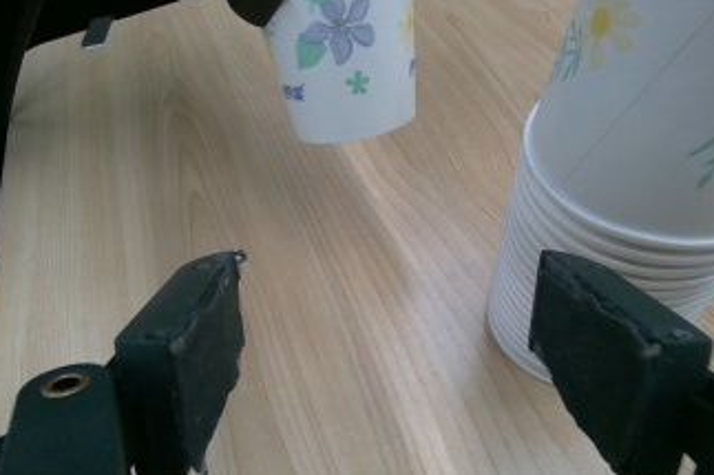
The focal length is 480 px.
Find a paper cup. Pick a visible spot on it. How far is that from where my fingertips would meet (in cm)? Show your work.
Where the fingertips would meet: at (386, 286), depth ~ 11.2 cm
Paper cup: at (341, 34), depth ~ 16.7 cm
Forward = object depth - fingertip depth = 16.7 - 11.2 = 5.5 cm
Right of the fingertips ~ -1.1 cm
Down from the fingertips ~ -8.5 cm
Total distance = sqrt(forward**2 + right**2 + down**2) = sqrt(5.5**2 + (-1.1)**2 + (-8.5)**2) = 10.2 cm
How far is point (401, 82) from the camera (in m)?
0.183
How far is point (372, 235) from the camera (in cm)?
26.0
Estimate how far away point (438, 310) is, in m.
0.228
